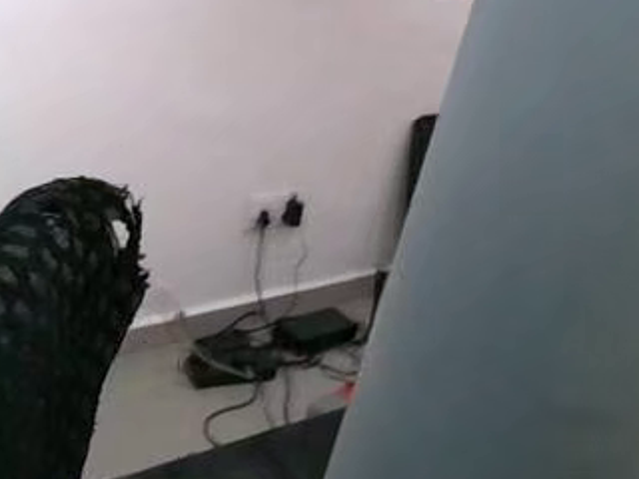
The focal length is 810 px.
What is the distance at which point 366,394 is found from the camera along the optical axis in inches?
2.78

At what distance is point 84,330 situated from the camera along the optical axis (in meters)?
0.076

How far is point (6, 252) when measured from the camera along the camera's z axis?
7.3 cm

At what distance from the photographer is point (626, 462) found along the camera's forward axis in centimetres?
5.6

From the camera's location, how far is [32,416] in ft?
0.211

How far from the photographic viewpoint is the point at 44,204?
0.085m

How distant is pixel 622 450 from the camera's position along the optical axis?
0.056m

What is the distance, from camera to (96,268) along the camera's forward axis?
0.082 metres

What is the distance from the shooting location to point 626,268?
0.050 meters
